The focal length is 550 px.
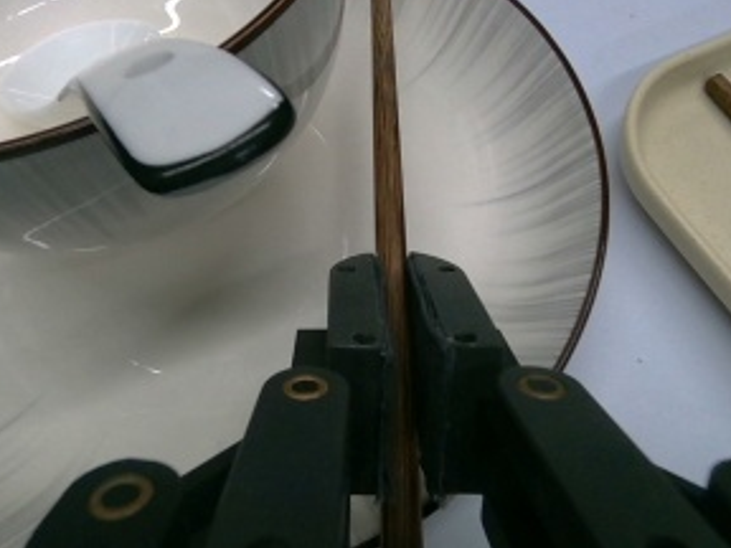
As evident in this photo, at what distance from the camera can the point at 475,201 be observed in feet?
0.466

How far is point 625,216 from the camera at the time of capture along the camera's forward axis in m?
0.150

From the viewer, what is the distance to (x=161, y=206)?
0.312 ft

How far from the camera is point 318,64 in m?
0.105

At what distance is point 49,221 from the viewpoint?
0.289 ft

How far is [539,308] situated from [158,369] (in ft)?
0.284

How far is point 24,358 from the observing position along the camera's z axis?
0.417 ft

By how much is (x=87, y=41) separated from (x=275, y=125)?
11.8 centimetres

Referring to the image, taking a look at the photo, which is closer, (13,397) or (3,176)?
(3,176)

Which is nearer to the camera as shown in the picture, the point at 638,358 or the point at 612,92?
the point at 638,358

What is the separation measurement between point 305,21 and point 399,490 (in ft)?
0.249

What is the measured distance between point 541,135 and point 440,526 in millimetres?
92

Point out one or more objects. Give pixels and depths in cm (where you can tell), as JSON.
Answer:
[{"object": "white ribbed plate", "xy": [506, 181], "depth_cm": 14.0}, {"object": "white spoon", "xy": [178, 123], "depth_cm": 5.4}, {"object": "brown chopstick", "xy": [381, 128]}]

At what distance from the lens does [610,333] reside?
13.6cm

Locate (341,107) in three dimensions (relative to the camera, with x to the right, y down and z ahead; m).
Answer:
(-0.007, -0.048, 0.158)

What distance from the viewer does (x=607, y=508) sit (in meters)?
0.053

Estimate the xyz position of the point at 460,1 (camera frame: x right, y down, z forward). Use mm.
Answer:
(26, -75, 151)
